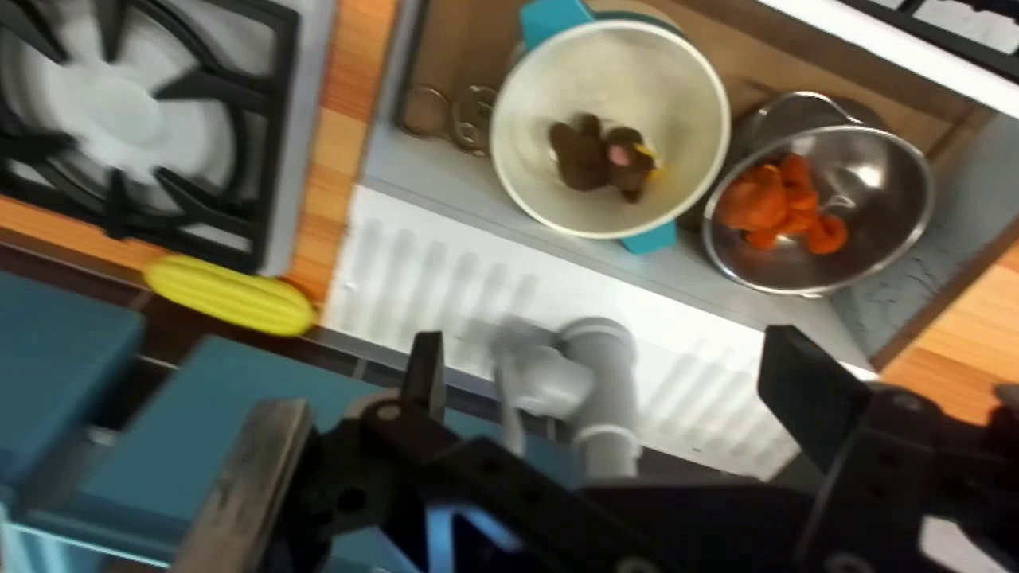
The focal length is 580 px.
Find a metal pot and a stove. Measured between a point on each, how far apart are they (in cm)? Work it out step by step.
Metal pot: at (872, 169), depth ≈ 34.1 cm
Stove: at (161, 88), depth ≈ 25.9 cm
Offset in the image plane ≈ 36.7 cm
Depth offset = 34.1 - 25.9 = 8.2 cm
Straight-line distance = √(offset in the image plane² + depth offset²) = √(36.7² + 8.2²) = 37.6 cm
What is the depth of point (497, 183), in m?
0.366
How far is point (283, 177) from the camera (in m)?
0.288
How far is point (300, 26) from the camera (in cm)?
24.7
